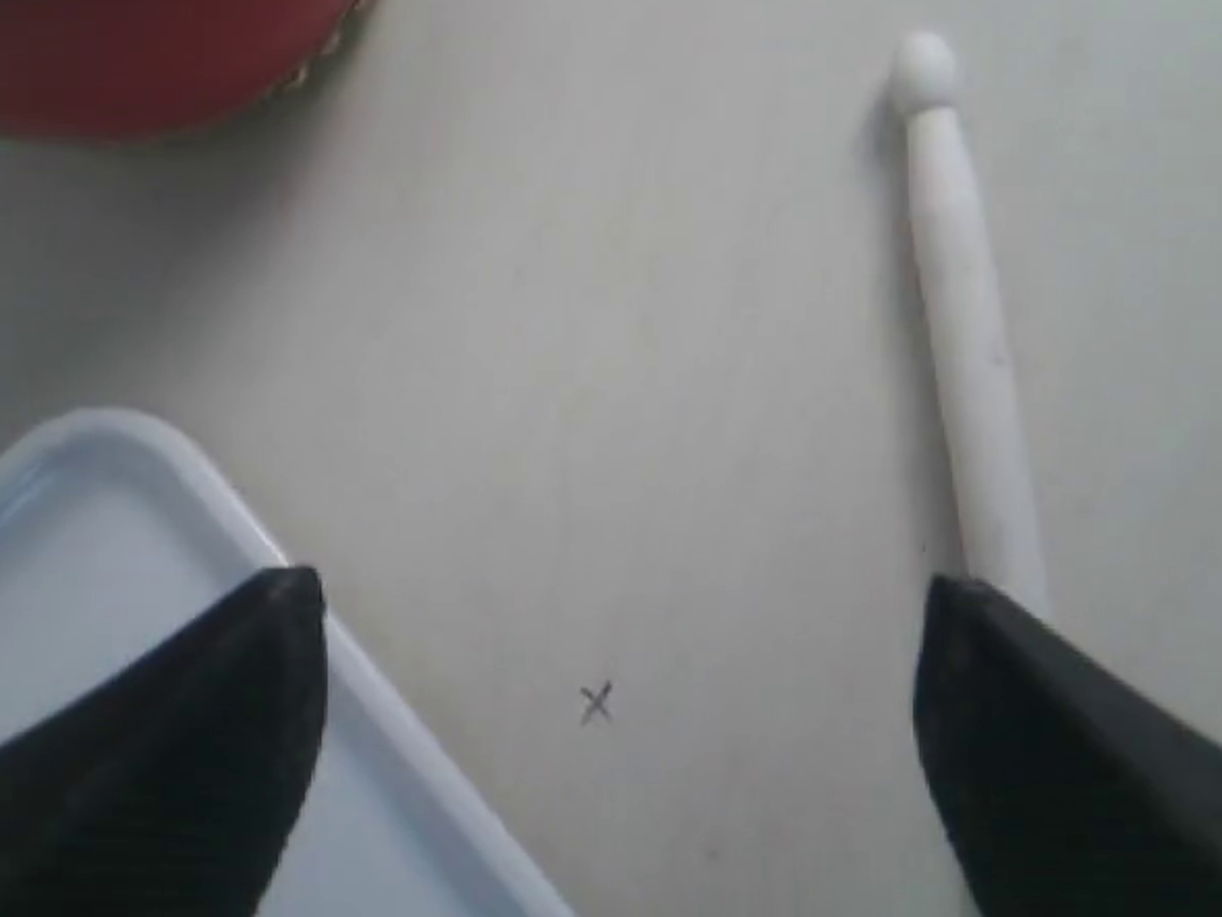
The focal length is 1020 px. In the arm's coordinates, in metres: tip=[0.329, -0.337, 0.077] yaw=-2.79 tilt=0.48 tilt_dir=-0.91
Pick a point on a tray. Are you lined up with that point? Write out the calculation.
Tray: at (88, 523)
Going straight down, the gripper lands at: (701, 567)
Offset right in the image ≈ -0.143 m
Offset up in the image ≈ 0.007 m
Image right, in the arm's axes = (cos(yaw), sin(yaw)) = (cos(-2.79), sin(-2.79)) = (-0.939, -0.344)
Image up, in the arm's axes = (-sin(yaw), cos(yaw)) = (0.344, -0.939)
Move = offset right × image right + offset up × image up = -0.143 × (-0.939, -0.344) + 0.007 × (0.344, -0.939) = (0.137, 0.043) m
Goal = tip + move = (0.329, -0.337) + (0.137, 0.043) = (0.466, -0.294) m
Length of the move = √(0.137² + 0.043²) = 0.144 m
Lined up (within 0.02 m)? 0.144 ≥ 0.02, so no
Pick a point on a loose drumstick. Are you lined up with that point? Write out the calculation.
Loose drumstick: at (974, 357)
Going straight down, the gripper lands at: (701, 567)
Offset right in the image ≈ 0.056 m
Offset up in the image ≈ 0.045 m
Image right, in the arm's axes = (cos(yaw), sin(yaw)) = (cos(-2.79), sin(-2.79)) = (-0.939, -0.344)
Image up, in the arm's axes = (-sin(yaw), cos(yaw)) = (0.344, -0.939)
Move = offset right × image right + offset up × image up = 0.056 × (-0.939, -0.344) + 0.045 × (0.344, -0.939) = (-0.037, -0.062) m
Goal = tip + move = (0.329, -0.337) + (-0.037, -0.062) = (0.292, -0.399) m
Length of the move = √((-0.037)² + (-0.062)²) = 0.072 m
Lined up (within 0.02 m)? 0.072 ≥ 0.02, so no
